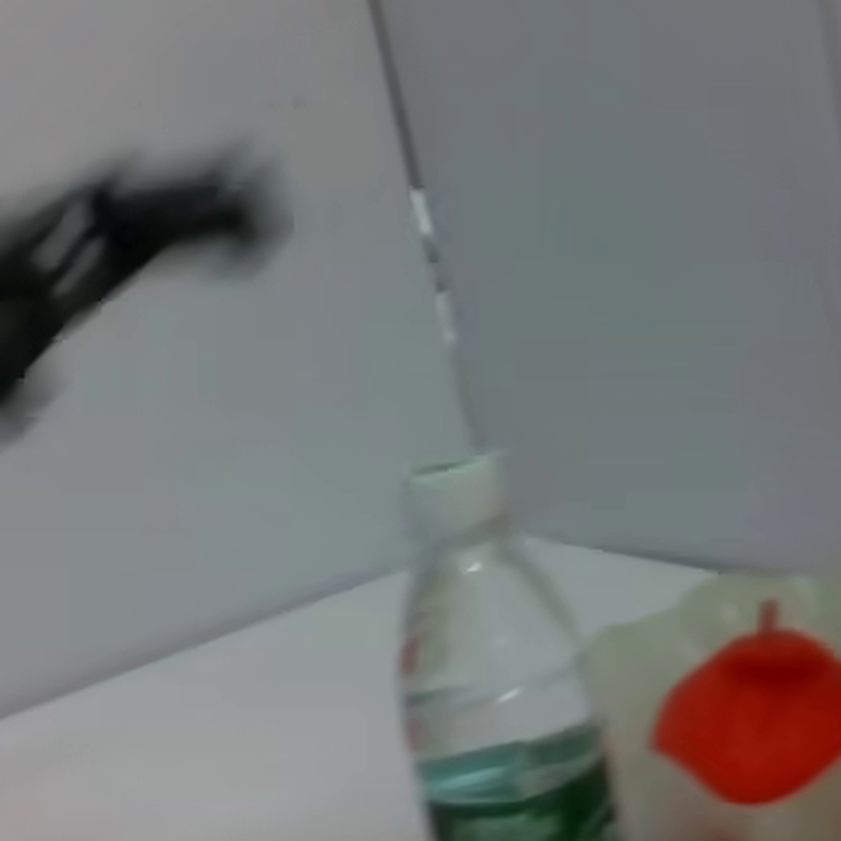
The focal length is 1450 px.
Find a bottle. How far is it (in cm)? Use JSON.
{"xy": [504, 733], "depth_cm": 42.3}
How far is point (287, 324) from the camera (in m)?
0.989
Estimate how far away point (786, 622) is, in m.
0.637
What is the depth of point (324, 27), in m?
0.994
